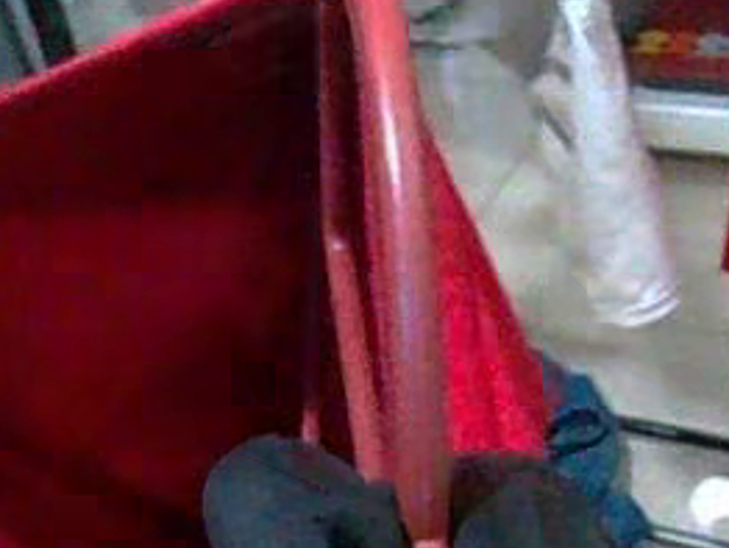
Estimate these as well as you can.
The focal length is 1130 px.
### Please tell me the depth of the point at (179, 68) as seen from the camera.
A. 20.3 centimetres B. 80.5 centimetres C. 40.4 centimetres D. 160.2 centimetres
A

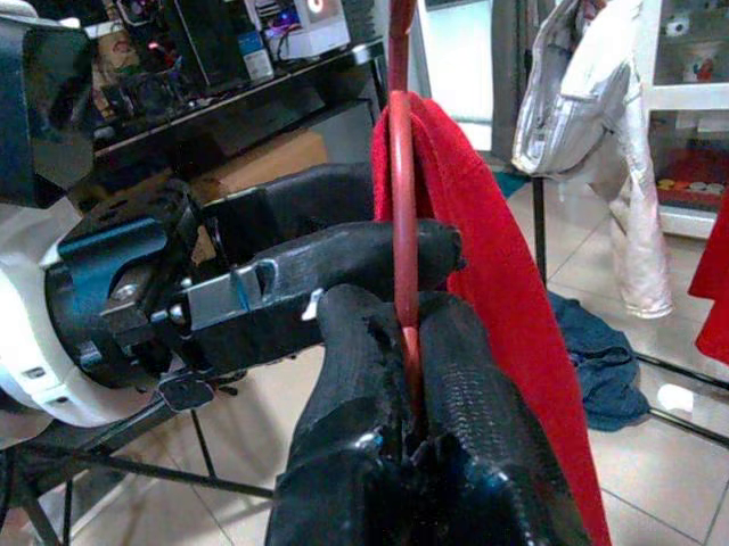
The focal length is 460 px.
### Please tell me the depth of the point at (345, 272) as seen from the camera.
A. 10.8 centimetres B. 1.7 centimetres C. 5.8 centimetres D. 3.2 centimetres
A

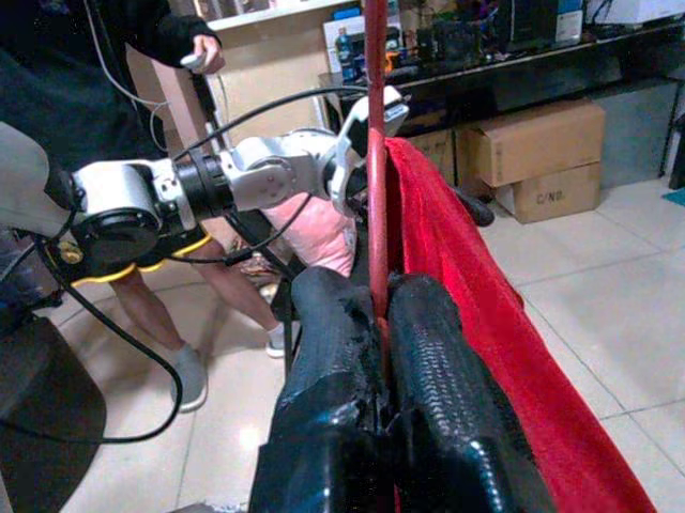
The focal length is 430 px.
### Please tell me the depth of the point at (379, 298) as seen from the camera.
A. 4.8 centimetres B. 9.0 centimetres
B

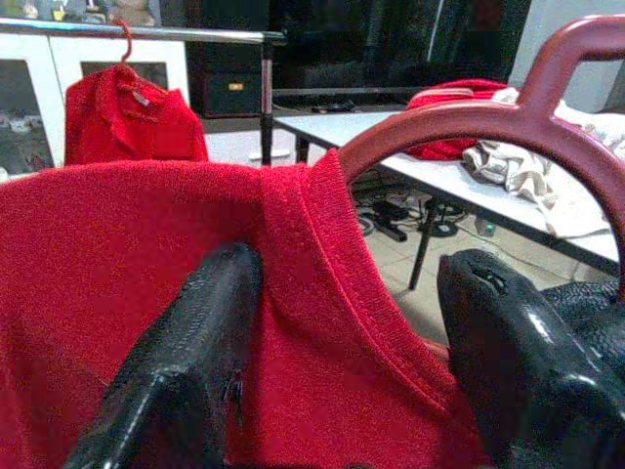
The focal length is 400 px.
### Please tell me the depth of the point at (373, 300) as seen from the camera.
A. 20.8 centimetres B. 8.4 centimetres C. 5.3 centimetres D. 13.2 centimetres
B

